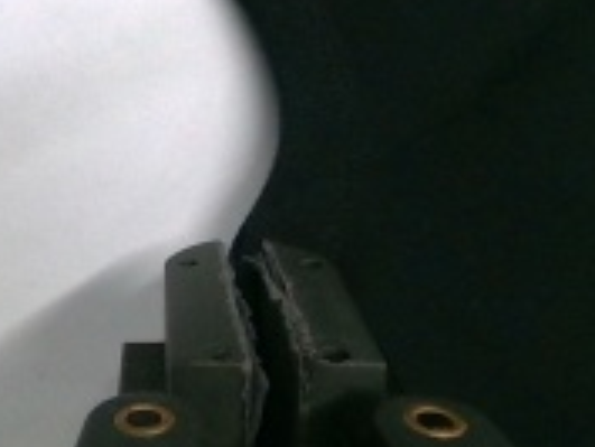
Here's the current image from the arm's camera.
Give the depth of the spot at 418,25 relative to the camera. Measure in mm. 160 mm
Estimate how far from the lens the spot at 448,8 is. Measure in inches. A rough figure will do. 7 in
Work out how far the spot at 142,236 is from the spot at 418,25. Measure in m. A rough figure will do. 0.08 m
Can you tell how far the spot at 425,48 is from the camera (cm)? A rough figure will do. 16 cm
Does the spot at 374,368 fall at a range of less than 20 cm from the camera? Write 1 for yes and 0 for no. 1
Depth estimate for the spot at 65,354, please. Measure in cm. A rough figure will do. 10 cm
